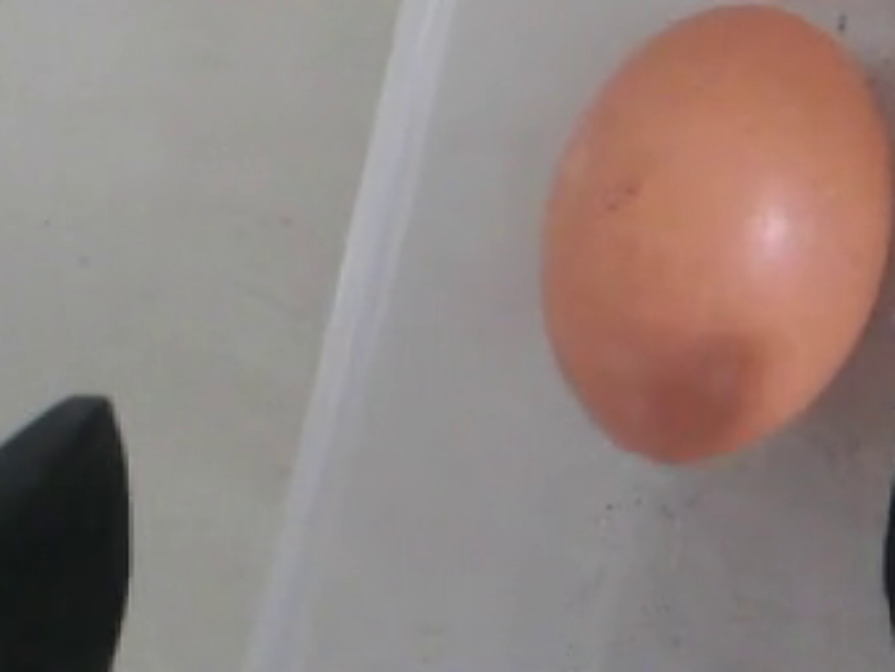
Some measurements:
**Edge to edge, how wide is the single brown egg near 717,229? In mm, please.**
About 42 millimetres, judging by the image.

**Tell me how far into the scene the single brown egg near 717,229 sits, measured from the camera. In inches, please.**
Roughly 6 inches.

